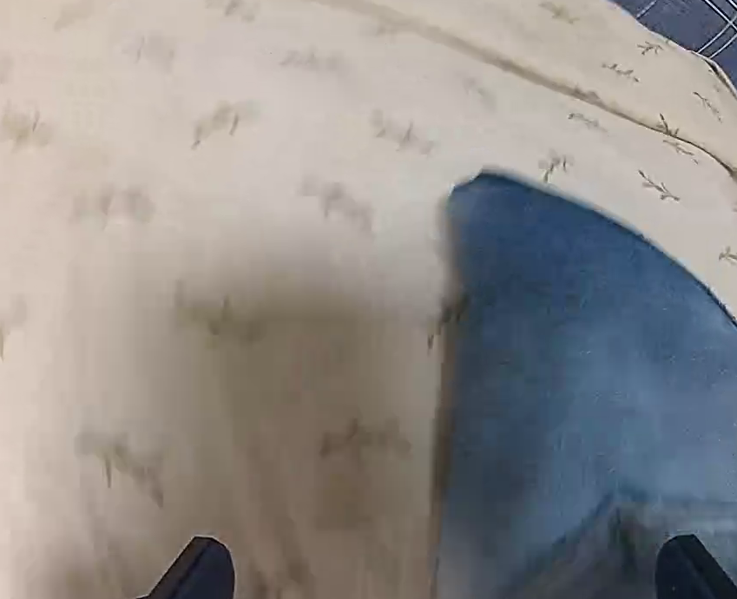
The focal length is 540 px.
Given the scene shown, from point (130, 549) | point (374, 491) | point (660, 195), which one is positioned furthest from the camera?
point (660, 195)

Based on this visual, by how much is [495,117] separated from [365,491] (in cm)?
17.8

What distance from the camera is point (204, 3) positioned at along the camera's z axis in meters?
0.206

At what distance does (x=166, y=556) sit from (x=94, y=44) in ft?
0.620

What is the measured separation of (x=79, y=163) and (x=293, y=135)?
7.6cm

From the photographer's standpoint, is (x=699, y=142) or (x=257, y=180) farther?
(x=699, y=142)

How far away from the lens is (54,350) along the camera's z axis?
129 millimetres

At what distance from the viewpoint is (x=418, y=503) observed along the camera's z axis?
0.149 m

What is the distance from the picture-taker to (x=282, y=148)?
7.17 inches

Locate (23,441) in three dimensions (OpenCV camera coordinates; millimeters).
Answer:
(-91, 32, 115)

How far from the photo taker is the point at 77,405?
4.93 inches

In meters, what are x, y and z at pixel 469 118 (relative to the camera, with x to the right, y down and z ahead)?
(0.042, -0.082, 0.228)

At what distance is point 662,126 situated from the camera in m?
0.293

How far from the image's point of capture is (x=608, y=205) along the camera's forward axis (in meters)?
0.244

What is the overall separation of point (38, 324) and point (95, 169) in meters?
0.054

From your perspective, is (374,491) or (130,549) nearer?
(130,549)

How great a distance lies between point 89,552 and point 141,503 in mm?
19

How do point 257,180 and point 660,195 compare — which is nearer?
point 257,180

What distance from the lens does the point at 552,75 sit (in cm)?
27.7

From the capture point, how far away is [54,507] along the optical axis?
111mm

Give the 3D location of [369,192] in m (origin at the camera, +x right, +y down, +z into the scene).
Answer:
(0.000, -0.038, 0.188)

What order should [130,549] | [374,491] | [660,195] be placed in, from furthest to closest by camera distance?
[660,195] → [374,491] → [130,549]

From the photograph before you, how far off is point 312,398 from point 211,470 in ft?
0.117
